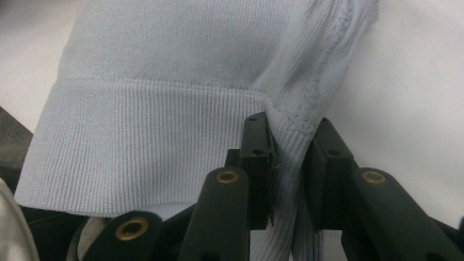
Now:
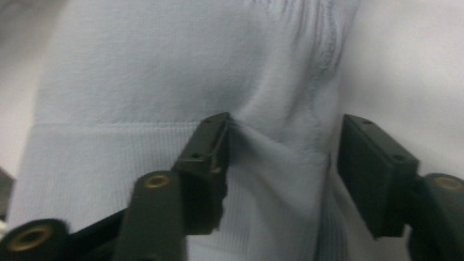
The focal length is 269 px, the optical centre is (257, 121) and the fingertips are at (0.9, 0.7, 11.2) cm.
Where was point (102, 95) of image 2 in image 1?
[126, 51]
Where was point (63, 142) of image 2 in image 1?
[84, 95]
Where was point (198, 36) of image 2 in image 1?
out of view
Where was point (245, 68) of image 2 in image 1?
[264, 36]
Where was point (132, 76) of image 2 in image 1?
[155, 34]
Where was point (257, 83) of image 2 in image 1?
[274, 52]
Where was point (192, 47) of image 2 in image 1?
[215, 10]
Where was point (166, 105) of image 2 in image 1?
[185, 65]
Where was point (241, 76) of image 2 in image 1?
[260, 44]
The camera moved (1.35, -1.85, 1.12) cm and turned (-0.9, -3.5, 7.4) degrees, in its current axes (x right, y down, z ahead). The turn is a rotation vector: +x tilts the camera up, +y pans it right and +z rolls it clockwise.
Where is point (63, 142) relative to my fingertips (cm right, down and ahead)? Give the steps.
Same point in image 1: (84, 95)
Lens distortion: small
Corrected for the turn = (84, 95) rotated by (0.9, 3.5, -7.4) degrees = (104, 112)
Disparity in x = 104 - 63 = 41 px
Pixels from centre = 104 - 257 = -153 px
Depth = (focal length × move right - pixels from centre × move ahead) / disparity = (269 × 1.35 - (-153) × 1.12) / 41 = (363.15 - (-171.36)) / 41 = 534.51 / 41 = 13.0 cm
Right of the camera = (x - centre x) × depth / focal length = (63 - 257) × 13.0 / 269 = -9.4 cm
Down from the camera = (y - centre y) × depth / focal length = (142 - 121) × 13.0 / 269 = 1.0 cm
Offset = (right, down, depth) - fingertips = (-9.4, 1.0, 13.0) - (0.9, 0.7, 11.2) = (-10.3, 0.3, 1.8) cm
Between the fingers? no
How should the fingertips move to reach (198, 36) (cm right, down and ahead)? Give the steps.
Same point in image 1: out of view, so can't triangulate
Depth by eye ≈ 12.8 cm
Right of the camera = (x - centre x) × depth / focal length = (198 - 257) × 12.8 / 269 = -2.8 cm
Down from the camera = (y - centre y) × depth / focal length = (36 - 121) × 12.8 / 269 = -4.0 cm
Offset = (right, down, depth) - fingertips = (-2.8, -4.0, 12.8) - (0.9, 0.7, 11.2) = (-3.7, -4.7, 1.6) cm
Between the fingers? no
